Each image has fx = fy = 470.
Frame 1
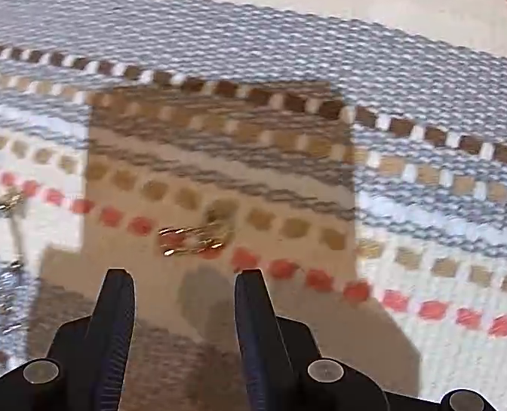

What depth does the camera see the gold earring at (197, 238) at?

Around 15 cm.

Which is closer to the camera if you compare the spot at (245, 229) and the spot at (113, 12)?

The spot at (245, 229).

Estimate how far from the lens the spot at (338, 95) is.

Around 16 cm.

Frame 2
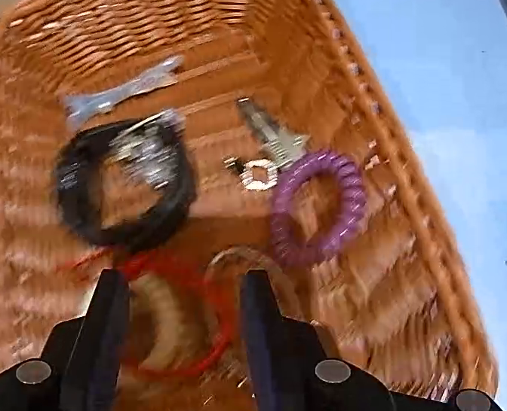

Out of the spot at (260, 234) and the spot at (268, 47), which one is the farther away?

The spot at (268, 47).

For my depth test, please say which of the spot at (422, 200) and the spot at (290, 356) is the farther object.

The spot at (422, 200).

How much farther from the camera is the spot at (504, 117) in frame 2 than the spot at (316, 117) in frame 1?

9 cm.

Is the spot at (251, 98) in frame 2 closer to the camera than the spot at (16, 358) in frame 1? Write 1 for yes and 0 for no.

0

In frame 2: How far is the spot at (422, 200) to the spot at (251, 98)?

Around 12 cm.

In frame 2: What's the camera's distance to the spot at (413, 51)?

Around 27 cm.

